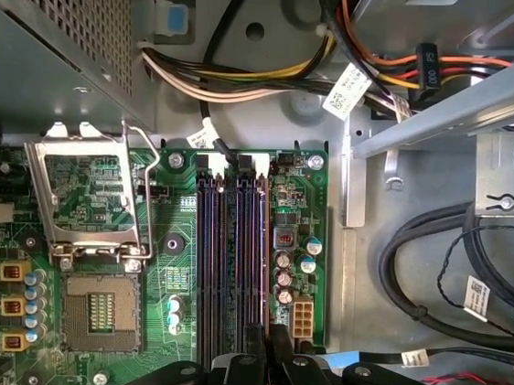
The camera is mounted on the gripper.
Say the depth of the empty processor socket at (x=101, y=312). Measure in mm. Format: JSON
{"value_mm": 190}
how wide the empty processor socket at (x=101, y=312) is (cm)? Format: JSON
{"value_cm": 4.0}
